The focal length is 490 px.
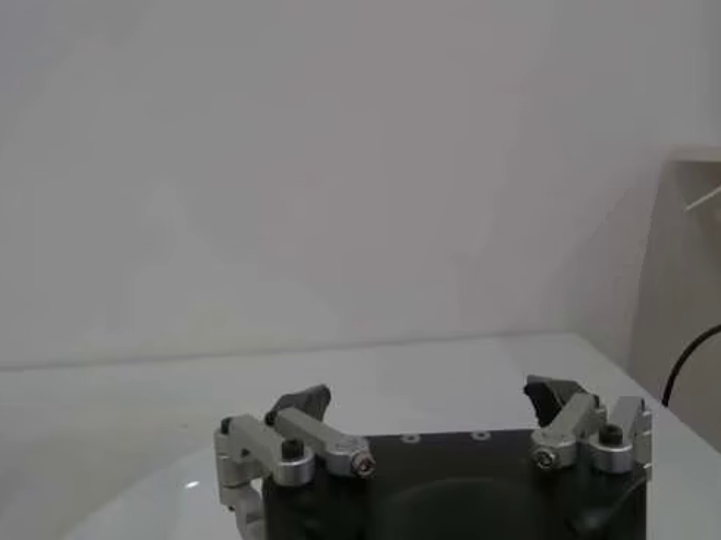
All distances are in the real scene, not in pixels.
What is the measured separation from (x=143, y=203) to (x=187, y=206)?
47 millimetres

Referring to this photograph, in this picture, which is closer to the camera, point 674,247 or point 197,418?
point 197,418

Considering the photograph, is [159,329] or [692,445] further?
[159,329]

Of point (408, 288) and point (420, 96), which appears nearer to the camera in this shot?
point (420, 96)

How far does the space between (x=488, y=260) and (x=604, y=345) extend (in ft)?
0.633

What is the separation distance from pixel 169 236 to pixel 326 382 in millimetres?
241

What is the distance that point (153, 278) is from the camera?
0.572 meters

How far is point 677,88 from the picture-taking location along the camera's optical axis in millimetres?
514

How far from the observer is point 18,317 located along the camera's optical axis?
1.904 ft

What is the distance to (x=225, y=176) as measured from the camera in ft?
1.779

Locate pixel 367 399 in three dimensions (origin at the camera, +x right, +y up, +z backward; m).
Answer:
(0.008, -0.123, -0.457)

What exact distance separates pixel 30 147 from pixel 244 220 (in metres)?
0.227

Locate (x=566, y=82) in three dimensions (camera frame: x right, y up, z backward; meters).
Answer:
(0.226, 0.206, -0.514)

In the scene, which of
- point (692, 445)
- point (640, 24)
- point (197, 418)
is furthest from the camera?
point (640, 24)

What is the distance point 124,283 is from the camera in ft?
1.880

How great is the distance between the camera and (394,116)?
0.525 meters

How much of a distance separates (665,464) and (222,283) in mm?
468

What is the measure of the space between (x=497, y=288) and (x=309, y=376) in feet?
0.801

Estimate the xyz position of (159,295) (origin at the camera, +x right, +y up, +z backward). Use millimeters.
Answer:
(-230, -30, -577)

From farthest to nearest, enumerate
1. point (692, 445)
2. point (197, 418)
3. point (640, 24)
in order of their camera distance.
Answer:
point (640, 24), point (197, 418), point (692, 445)

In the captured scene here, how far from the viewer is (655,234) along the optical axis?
548 millimetres

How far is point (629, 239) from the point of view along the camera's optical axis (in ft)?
1.823

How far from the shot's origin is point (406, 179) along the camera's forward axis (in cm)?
54.3
